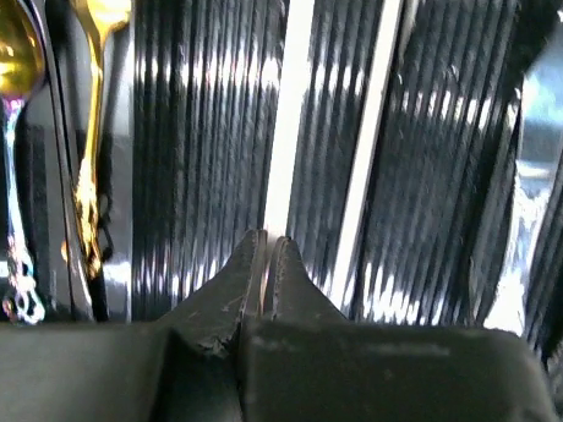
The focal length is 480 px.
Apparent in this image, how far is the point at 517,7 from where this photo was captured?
0.543ft

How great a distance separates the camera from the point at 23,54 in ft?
0.594

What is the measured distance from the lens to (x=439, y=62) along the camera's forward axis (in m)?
0.176

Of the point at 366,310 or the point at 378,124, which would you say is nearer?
the point at 378,124

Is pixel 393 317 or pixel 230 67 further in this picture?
pixel 393 317

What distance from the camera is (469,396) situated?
0.102 feet

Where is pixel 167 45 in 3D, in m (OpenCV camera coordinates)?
(-0.044, -0.064, 0.184)

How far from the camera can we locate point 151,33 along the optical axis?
18.3cm

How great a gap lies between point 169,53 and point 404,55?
9.0 cm

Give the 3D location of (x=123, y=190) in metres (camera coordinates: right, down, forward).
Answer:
(-0.068, -0.009, 0.206)

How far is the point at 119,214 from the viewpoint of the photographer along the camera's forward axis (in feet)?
0.689

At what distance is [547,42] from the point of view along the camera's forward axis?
0.168 meters

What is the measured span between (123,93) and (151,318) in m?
0.101

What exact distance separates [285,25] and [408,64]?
1.89 inches

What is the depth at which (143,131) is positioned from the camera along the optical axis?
196mm

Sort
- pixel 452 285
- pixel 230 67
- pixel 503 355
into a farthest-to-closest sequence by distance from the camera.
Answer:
pixel 452 285 > pixel 230 67 > pixel 503 355

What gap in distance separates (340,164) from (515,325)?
104 millimetres

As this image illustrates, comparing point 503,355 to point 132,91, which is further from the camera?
point 132,91

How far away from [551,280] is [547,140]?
0.200 feet

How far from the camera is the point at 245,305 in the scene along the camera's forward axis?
91 millimetres

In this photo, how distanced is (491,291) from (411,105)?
87 mm

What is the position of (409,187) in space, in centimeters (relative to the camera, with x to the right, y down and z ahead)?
(5.2, -0.9, 19.3)

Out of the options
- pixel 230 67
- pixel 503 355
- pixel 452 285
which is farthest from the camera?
pixel 452 285
